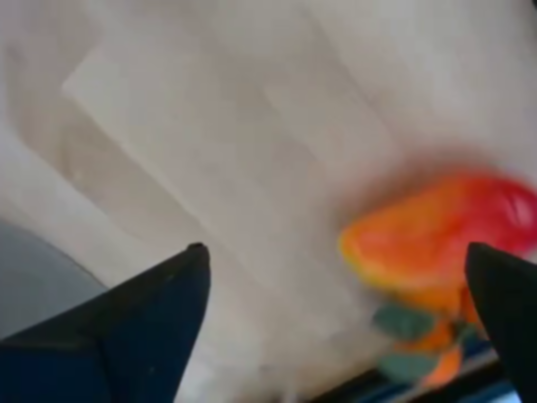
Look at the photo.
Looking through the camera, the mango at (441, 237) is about 0.22 metres away.
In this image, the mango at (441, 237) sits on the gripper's right.
